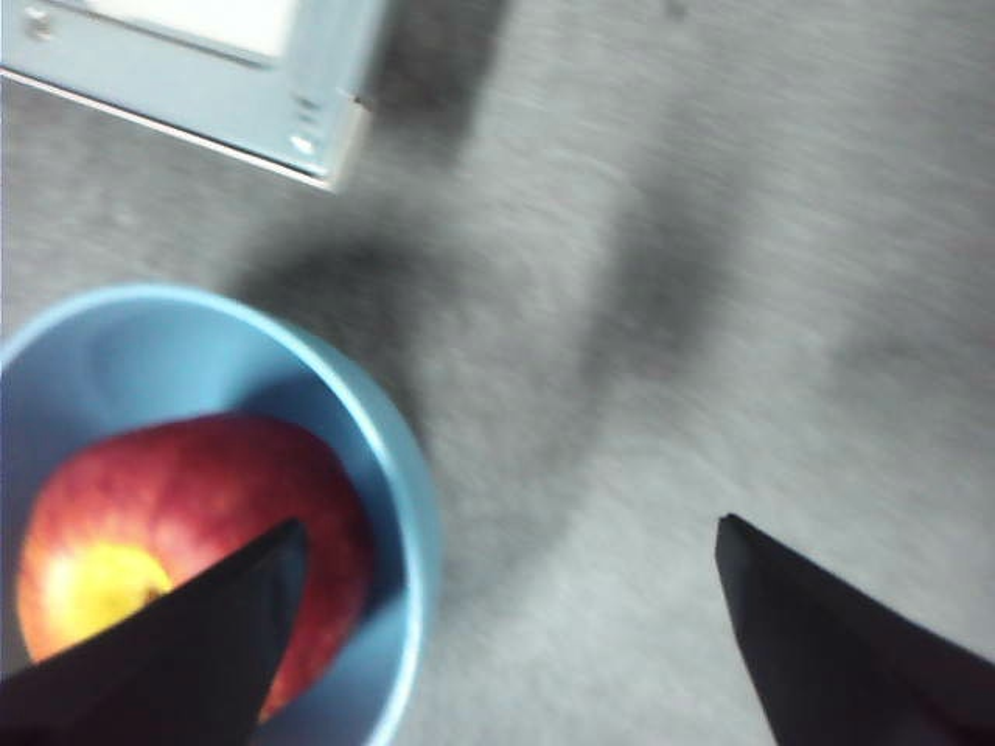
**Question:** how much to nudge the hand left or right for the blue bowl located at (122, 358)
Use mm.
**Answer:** 98 millimeters left.

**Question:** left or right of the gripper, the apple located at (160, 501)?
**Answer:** Left.

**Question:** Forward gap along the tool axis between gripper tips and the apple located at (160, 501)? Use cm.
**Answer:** 1.4 centimeters.

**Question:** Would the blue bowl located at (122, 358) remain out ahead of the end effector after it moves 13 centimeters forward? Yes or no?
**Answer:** No.

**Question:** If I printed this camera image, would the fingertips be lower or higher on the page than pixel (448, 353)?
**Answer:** Lower.

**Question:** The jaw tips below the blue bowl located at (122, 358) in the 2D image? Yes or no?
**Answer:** Yes.

